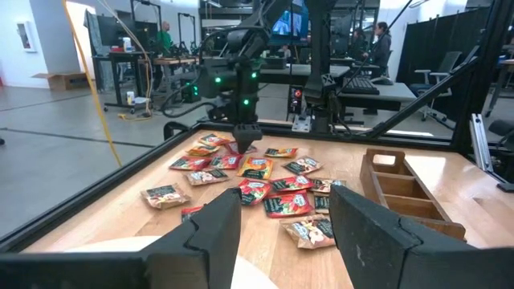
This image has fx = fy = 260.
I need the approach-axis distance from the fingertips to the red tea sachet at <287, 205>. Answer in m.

~0.266 m

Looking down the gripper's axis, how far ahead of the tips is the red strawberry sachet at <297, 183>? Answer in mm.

~330 mm

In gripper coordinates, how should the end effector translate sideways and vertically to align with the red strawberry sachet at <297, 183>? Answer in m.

Right by 0.059 m; down by 0.170 m

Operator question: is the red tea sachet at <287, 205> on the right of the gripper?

Yep

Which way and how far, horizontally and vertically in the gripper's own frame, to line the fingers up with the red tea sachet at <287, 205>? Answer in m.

Right by 0.035 m; down by 0.175 m

